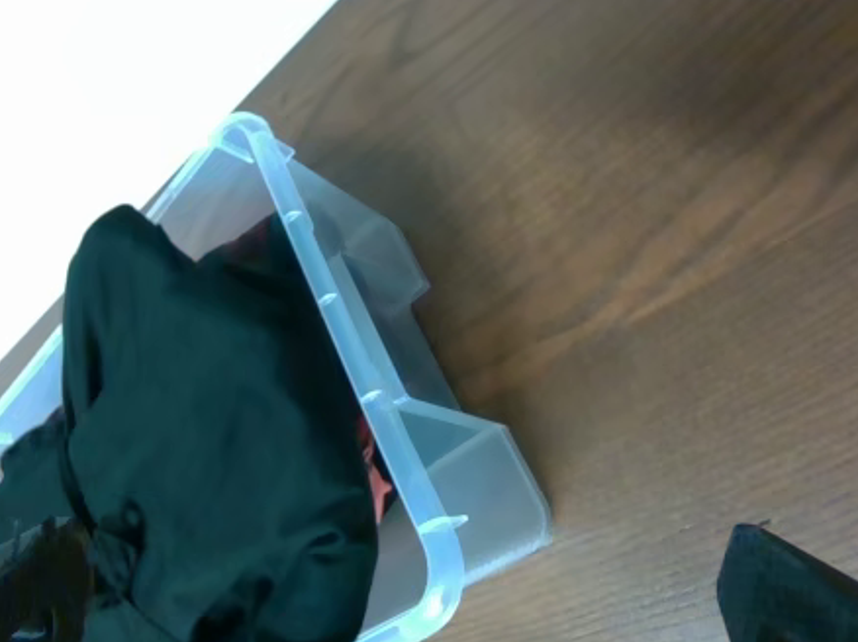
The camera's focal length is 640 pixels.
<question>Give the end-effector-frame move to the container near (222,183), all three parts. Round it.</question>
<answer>4 inches left; 0 inches up; 11 inches forward</answer>
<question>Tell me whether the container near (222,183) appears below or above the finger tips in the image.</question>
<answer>above</answer>
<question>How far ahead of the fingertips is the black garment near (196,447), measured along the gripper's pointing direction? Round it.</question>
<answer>7 inches</answer>
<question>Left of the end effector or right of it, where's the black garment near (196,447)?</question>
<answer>left</answer>
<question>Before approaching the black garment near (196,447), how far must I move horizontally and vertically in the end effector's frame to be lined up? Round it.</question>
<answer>4 inches left; 4 inches down</answer>
